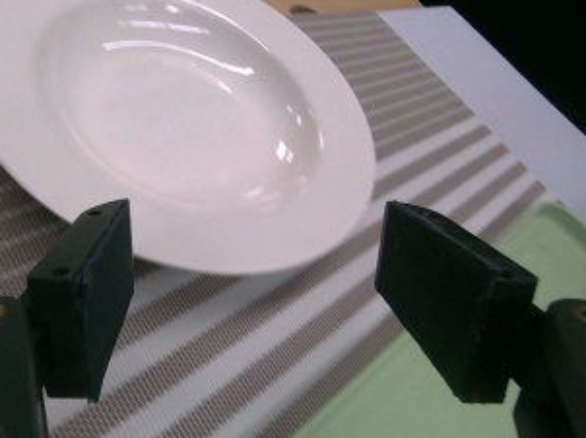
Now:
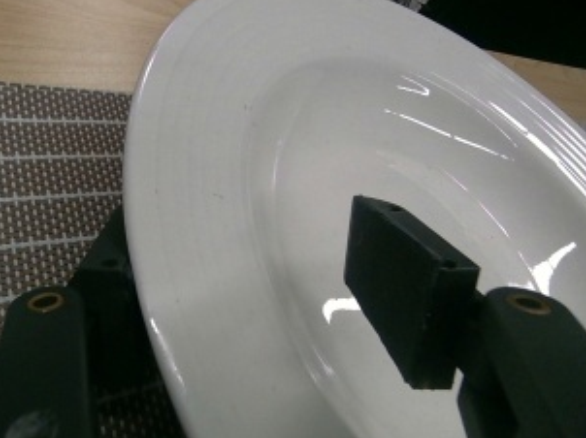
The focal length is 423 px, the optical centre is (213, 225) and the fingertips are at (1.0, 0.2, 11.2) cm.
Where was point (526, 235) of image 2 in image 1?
[249, 88]
